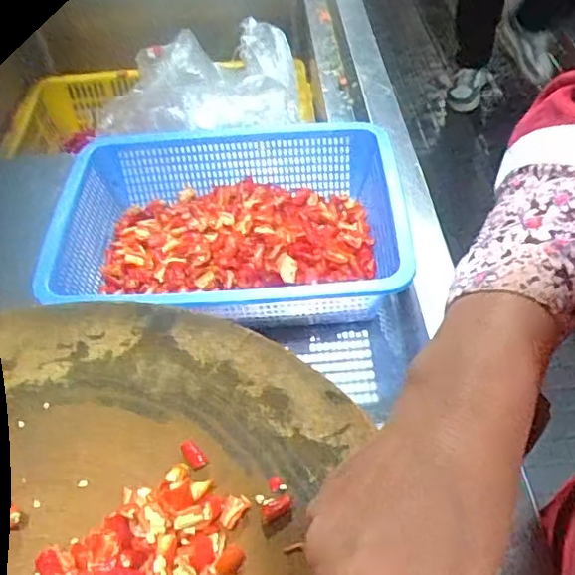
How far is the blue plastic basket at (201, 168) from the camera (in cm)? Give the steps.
Opposite edges: (38, 255), (414, 255)
Actual size ≈ 35.4 cm
Size in the image = 414 - 38 = 376 px
Focal length ≈ 600 px
Distance = focal length · actual size / size in the image = 600 · 35.4 / 376 = 56.5 cm
